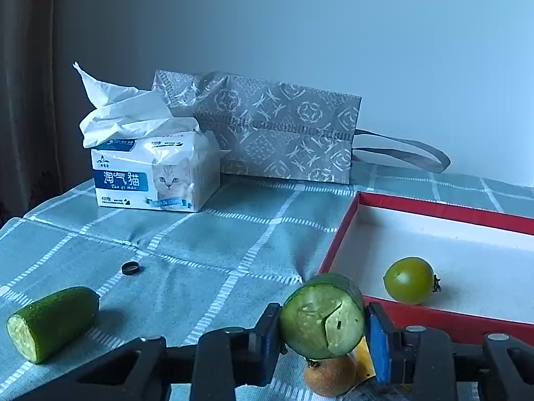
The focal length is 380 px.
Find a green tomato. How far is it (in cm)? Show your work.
Location: (411, 280)
Edges: (396, 261), (424, 300)
Apparent span = sqrt((424 - 396)^2 + (300 - 261)^2) = 48 px
True span ≈ 3.4 cm
Distance = focal length * true span / apparent span = 380 * 3.4 / 48 = 26.9 cm
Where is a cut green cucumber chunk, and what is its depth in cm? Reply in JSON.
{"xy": [50, 321], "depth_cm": 17.8}
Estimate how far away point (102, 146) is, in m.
0.358
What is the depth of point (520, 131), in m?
0.709
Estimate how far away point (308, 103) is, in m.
0.465
